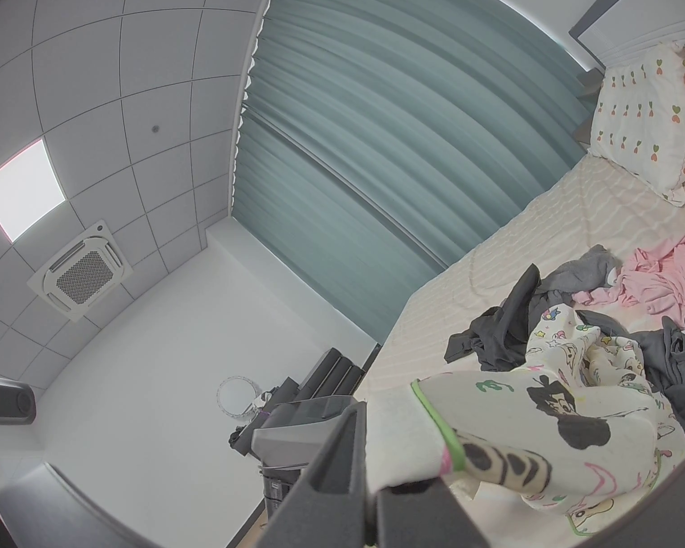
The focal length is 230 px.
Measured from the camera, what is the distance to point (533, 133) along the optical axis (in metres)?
0.97

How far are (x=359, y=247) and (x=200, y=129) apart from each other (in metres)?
1.98

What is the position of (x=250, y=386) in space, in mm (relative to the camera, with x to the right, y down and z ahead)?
(-1149, 1360, 2585)

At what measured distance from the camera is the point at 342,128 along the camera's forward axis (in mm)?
1657

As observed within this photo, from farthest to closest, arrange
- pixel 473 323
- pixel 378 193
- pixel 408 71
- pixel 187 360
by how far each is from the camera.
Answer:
pixel 187 360 > pixel 378 193 > pixel 408 71 > pixel 473 323

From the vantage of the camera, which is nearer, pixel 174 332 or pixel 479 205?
pixel 479 205

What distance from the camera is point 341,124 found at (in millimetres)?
1642

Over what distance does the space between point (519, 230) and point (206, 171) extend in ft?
9.72

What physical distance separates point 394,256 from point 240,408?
246.2 centimetres

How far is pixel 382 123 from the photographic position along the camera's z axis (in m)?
1.47

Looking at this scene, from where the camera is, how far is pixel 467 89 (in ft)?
3.44

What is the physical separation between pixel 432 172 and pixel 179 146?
2265mm

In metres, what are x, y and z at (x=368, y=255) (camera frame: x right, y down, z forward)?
(0.252, -0.184, 2.283)

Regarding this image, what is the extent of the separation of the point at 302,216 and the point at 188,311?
1975 millimetres

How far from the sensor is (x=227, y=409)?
2353mm

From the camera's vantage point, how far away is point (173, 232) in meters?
2.52

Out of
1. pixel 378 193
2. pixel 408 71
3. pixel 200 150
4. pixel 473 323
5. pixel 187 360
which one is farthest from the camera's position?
pixel 187 360

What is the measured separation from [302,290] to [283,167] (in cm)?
158.7

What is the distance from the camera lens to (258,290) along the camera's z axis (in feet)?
10.19

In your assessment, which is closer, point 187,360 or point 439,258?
point 439,258

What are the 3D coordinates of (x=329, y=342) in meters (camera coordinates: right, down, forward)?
(-0.167, 0.879, 2.904)

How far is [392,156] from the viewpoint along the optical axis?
1586mm

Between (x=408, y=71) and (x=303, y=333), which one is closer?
(x=408, y=71)
